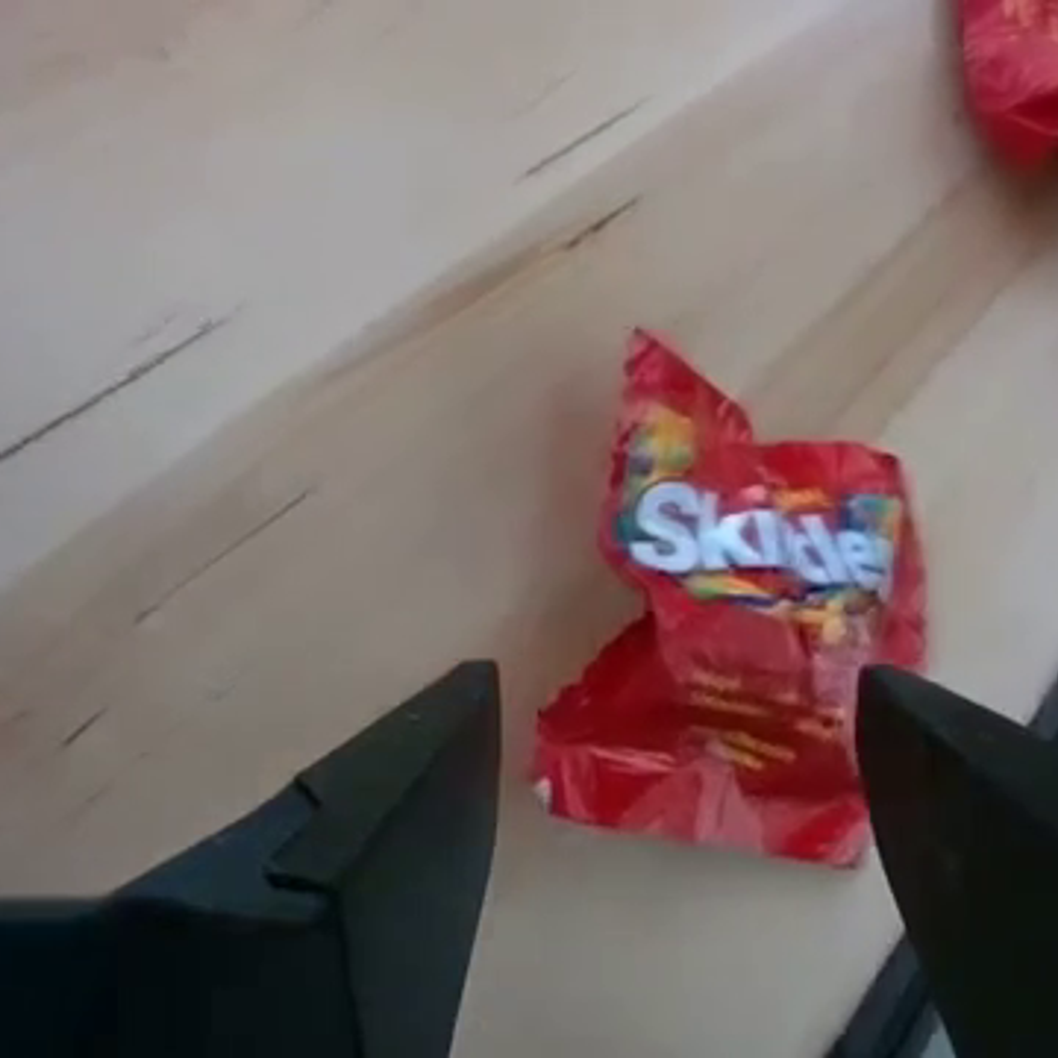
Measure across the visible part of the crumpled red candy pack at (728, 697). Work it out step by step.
Real span ≈ 6.6 cm
Opposite edges: (694, 842), (791, 442)
Span in pixels = √((791 − 694)² + (842 − 442)²) = 412 px
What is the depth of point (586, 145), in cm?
15.1
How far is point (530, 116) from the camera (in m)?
0.146
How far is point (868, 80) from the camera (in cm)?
18.8
